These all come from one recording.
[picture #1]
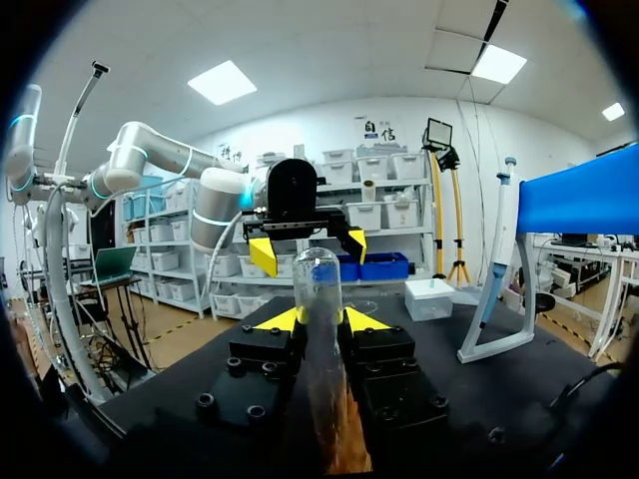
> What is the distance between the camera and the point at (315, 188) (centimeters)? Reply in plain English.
Its depth is about 29 centimetres.
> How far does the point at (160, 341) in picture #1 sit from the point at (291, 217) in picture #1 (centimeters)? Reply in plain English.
Roughly 224 centimetres.
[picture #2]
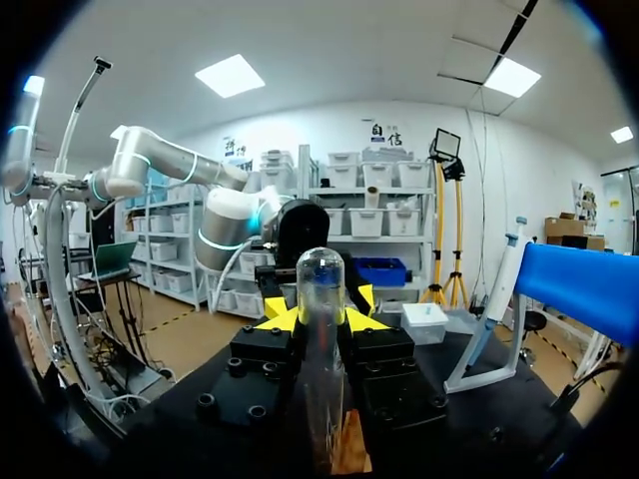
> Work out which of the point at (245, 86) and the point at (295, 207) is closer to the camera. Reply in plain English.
It's the point at (295, 207).
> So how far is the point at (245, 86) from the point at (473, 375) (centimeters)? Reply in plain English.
The distance is about 275 centimetres.
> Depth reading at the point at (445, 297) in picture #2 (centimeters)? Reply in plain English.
It's 200 centimetres away.
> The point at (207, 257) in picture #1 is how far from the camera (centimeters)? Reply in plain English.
Somewhere near 209 centimetres.
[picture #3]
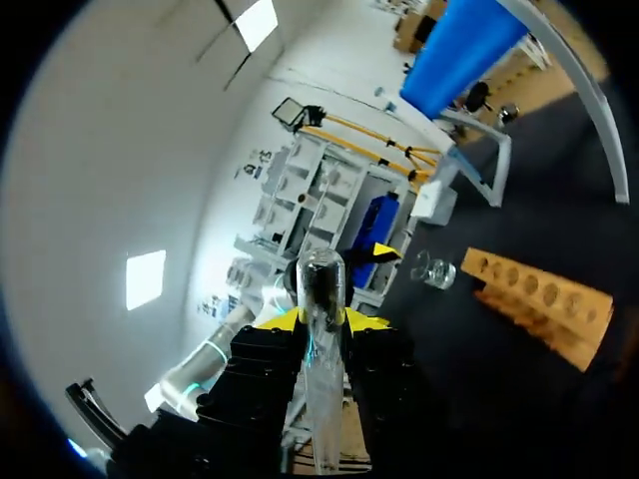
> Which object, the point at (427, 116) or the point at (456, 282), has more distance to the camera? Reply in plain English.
The point at (456, 282), it's more distant.
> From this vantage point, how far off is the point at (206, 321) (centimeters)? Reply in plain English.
Roughly 259 centimetres from the viewpoint.
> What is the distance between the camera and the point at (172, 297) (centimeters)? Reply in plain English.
Estimated at 226 centimetres.
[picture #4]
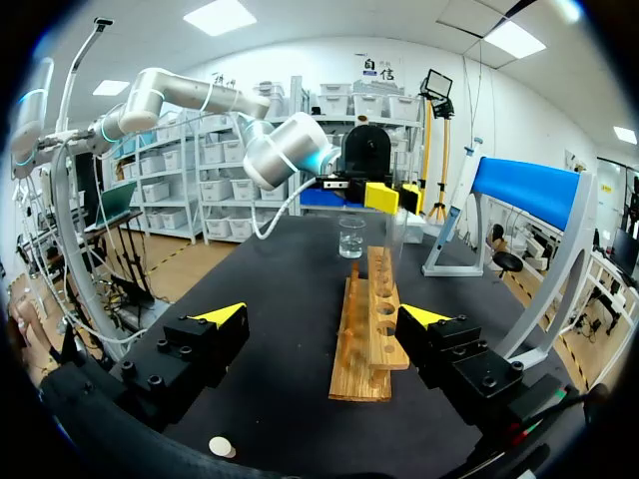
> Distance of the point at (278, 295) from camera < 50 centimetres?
Yes
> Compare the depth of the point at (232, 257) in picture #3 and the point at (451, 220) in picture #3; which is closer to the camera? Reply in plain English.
Should be the point at (451, 220) in picture #3.
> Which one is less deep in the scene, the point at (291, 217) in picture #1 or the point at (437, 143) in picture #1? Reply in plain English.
The point at (291, 217) in picture #1 is the nearer one.
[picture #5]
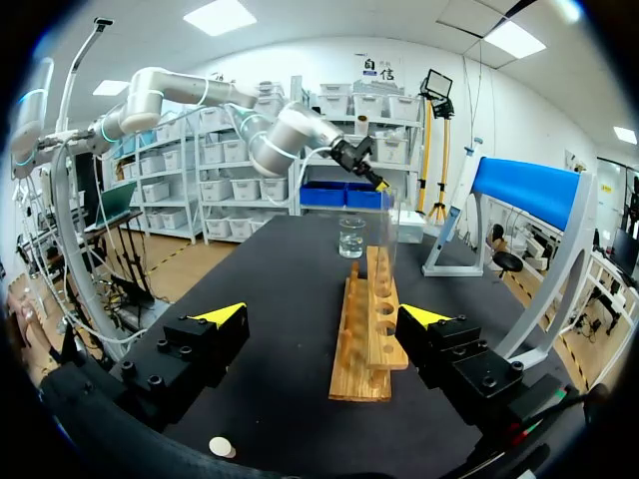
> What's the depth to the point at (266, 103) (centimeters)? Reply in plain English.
The camera is 175 centimetres from the point at (266, 103).
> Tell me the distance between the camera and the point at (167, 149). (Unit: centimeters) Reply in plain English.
The point at (167, 149) sits about 241 centimetres away.
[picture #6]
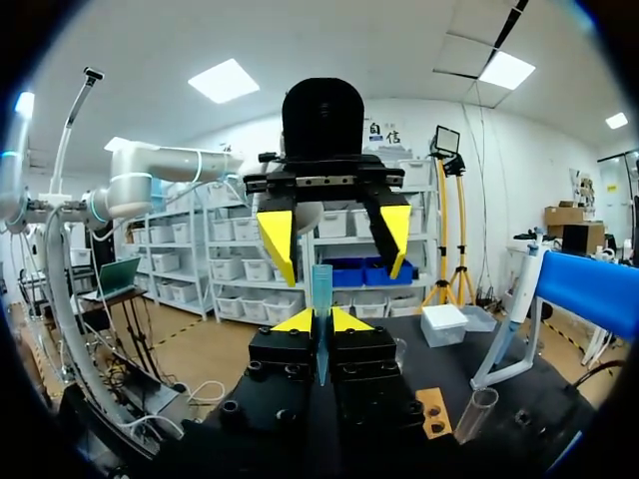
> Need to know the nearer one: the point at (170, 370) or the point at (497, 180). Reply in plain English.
The point at (170, 370) is nearer.
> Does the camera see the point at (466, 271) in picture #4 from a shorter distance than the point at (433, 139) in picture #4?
Yes
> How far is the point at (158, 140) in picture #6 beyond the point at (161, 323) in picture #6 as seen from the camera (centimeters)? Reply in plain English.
56 centimetres.
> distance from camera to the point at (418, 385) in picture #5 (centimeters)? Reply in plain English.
I'd estimate 18 centimetres.
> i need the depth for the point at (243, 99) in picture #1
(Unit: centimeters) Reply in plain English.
The camera is 207 centimetres from the point at (243, 99) in picture #1.
